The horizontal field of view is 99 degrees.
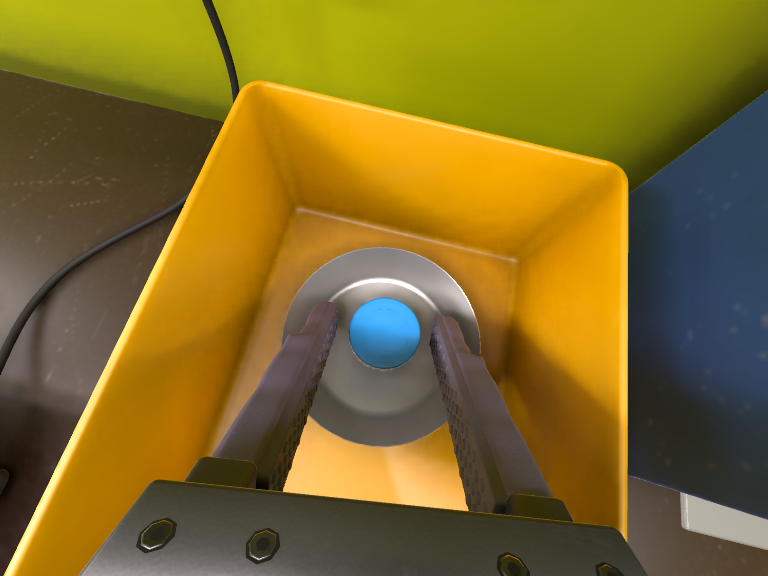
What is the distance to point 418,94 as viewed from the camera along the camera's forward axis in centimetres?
19.2

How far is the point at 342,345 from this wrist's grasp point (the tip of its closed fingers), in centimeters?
3.0

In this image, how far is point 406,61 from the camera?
0.175m

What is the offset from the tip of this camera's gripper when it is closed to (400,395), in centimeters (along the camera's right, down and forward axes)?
(0.8, 3.9, 0.8)

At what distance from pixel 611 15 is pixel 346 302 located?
176mm

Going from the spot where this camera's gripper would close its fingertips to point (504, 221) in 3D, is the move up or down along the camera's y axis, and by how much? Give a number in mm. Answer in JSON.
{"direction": "up", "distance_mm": 53}

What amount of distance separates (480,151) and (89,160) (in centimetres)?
24.4

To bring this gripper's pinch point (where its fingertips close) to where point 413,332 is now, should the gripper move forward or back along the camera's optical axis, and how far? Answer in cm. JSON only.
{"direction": "back", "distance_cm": 1.9}

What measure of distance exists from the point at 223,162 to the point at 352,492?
0.521ft

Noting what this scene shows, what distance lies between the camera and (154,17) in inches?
7.29

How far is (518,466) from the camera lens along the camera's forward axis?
79mm

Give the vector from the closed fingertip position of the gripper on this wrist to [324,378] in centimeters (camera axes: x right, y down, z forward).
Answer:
(-3.2, 3.0, 0.8)

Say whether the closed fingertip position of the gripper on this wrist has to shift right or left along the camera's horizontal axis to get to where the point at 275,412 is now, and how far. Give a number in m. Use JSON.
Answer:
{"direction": "left", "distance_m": 0.029}

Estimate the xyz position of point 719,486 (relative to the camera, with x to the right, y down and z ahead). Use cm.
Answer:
(11.2, 6.6, 10.9)

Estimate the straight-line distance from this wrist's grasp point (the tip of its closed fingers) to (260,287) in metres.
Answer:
0.073

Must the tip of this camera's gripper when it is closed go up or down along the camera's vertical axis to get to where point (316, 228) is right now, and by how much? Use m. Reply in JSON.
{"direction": "up", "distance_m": 0.055}

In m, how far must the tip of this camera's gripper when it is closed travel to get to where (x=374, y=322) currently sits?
0.019

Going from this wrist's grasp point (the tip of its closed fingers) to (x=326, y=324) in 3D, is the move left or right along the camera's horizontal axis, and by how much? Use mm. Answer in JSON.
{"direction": "left", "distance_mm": 25}

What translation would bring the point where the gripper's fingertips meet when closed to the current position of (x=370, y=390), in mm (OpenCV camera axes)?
(-8, 36, 8)

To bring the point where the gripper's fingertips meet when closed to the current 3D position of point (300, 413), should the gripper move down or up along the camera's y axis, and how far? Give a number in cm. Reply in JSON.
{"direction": "down", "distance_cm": 1.8}
